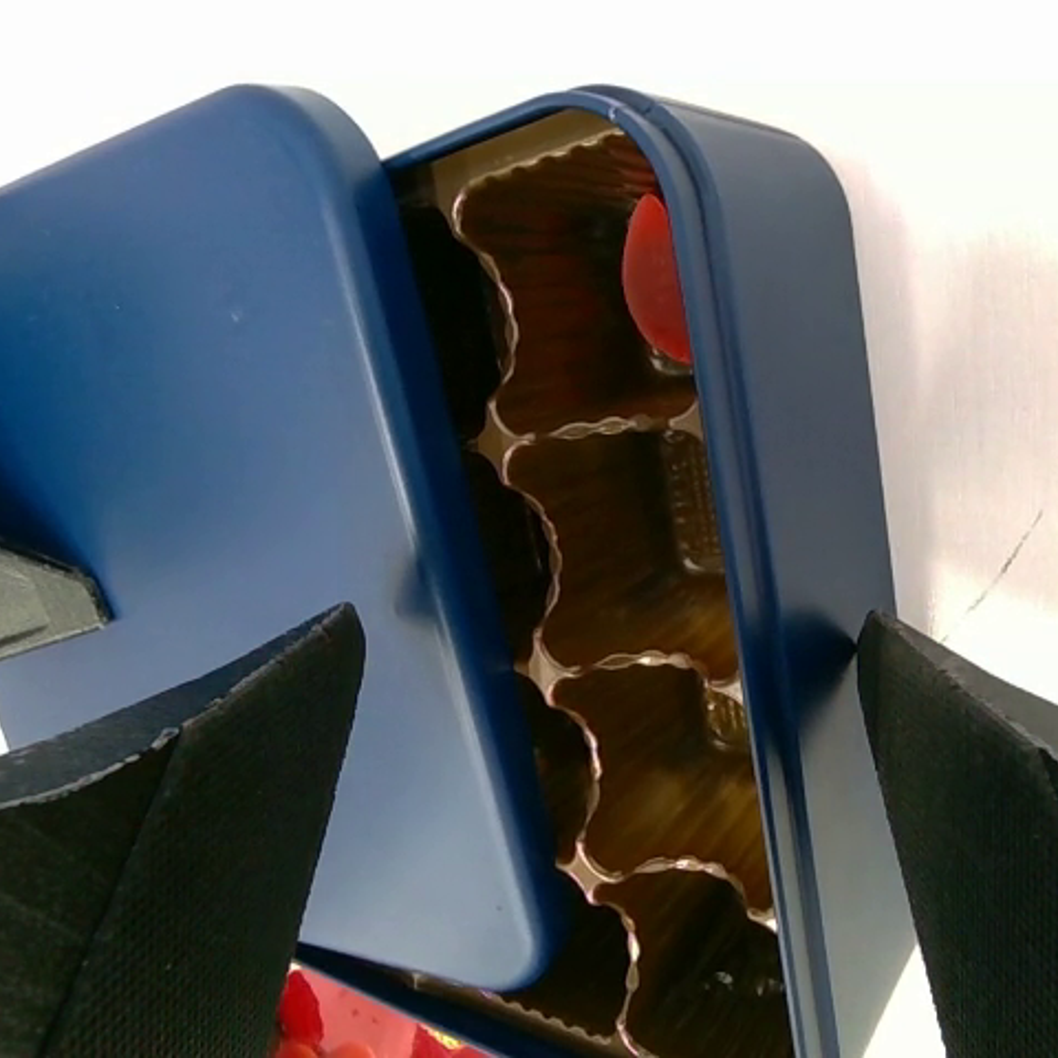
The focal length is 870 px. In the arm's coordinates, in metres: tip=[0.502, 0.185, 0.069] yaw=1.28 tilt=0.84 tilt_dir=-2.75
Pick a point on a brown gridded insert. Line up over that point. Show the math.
Brown gridded insert: pixel (587, 452)
Where the gripper would land: (713, 578)
Offset right in the image ≈ -0.018 m
Offset up in the image ≈ 0.027 m
Image right, in the arm's axes = (cos(yaw), sin(yaw)) = (cos(1.28), sin(1.28)) = (0.287, 0.958)
Image up, in the arm's axes = (-sin(yaw), cos(yaw)) = (-0.958, 0.287)
Move = offset right * image right + offset up * image up = -0.018 * (0.287, 0.958) + 0.027 * (-0.958, 0.287) = (-0.031, -0.009) m
Target = tip + move = (0.502, 0.185) + (-0.031, -0.009) = (0.471, 0.176) m
Distance to move = sqrt((-0.031)^2 + (-0.009)^2) = 0.032 m
Lined up before the move (within 0.02 m)? 0.032 >= 0.02, so no
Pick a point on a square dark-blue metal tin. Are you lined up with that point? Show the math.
Square dark-blue metal tin: pixel (186, 395)
Where the gripper would land: (713, 578)
Offset right in the image ≈ -0.083 m
Offset up in the image ≈ 0.037 m
Image right, in the arm's axes = (cos(yaw), sin(yaw)) = (cos(1.28), sin(1.28)) = (0.287, 0.958)
Image up, in the arm's axes = (-sin(yaw), cos(yaw)) = (-0.958, 0.287)
Move = offset right * image right + offset up * image up = -0.083 * (0.287, 0.958) + 0.037 * (-0.958, 0.287) = (-0.059, -0.069) m
Target = tip + move = (0.502, 0.185) + (-0.059, -0.069) = (0.443, 0.116) m
Distance to move = sqrt((-0.059)^2 + (-0.069)^2) = 0.091 m
Lined up (within 0.02 m)? 0.091 >= 0.02, so no
